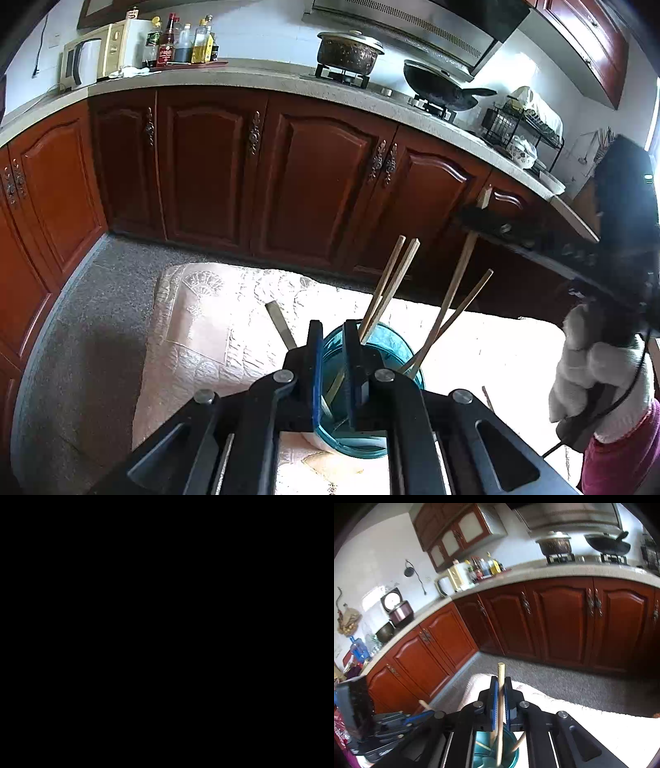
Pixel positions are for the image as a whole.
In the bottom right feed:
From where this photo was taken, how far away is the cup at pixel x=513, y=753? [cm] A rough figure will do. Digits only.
16
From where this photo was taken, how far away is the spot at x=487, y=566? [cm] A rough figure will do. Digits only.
105
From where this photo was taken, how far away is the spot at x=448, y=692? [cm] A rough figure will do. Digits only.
124
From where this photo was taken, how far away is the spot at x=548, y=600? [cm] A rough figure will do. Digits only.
65
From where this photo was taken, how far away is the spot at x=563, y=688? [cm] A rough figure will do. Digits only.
84
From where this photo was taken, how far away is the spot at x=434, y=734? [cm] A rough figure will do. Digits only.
5
